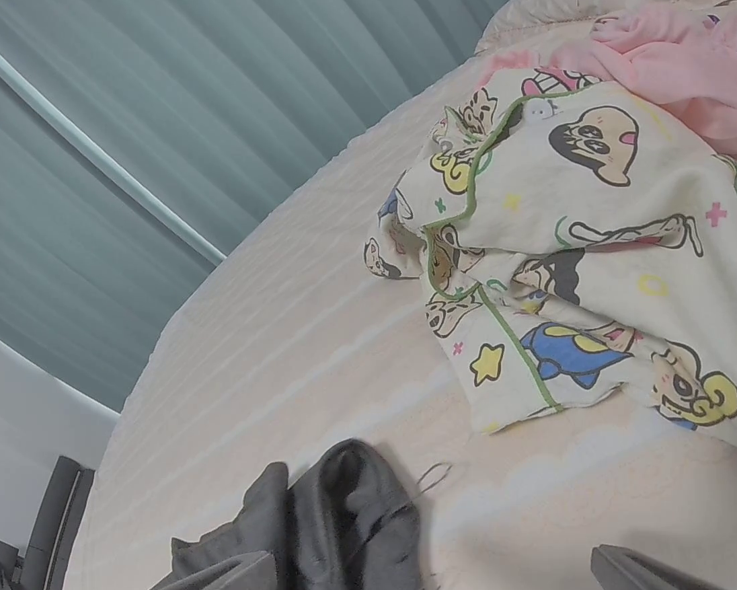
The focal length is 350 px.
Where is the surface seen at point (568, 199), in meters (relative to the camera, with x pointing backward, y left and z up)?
(-0.129, -0.079, 0.042)

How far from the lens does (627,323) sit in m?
0.108

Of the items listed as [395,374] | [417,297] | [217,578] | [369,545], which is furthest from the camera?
[417,297]

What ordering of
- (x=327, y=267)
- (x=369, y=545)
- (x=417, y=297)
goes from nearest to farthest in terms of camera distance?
1. (x=369, y=545)
2. (x=417, y=297)
3. (x=327, y=267)

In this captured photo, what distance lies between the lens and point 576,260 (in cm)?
13.2

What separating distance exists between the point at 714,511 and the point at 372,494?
0.493ft

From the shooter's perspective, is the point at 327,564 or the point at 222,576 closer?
the point at 222,576

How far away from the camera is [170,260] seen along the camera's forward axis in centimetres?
162.9

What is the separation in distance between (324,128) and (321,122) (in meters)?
0.028

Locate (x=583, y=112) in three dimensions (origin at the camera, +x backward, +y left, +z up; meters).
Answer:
(-0.142, -0.096, 0.092)

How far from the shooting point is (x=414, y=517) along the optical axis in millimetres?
138

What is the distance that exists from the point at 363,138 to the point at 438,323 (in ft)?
2.961

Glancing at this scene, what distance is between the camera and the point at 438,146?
204 millimetres

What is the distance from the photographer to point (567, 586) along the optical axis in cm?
7.9

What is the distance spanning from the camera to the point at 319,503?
158 millimetres

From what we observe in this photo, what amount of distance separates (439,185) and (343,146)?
1.345 meters

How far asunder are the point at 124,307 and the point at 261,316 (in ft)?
5.626

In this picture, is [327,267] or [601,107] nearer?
[601,107]

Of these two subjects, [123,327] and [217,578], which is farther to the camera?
[123,327]

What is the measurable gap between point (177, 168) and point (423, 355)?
1563mm

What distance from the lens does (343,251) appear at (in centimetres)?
43.7

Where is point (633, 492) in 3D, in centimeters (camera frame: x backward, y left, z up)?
(-8.7, -9.3, -6.6)

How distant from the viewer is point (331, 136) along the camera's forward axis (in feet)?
4.531
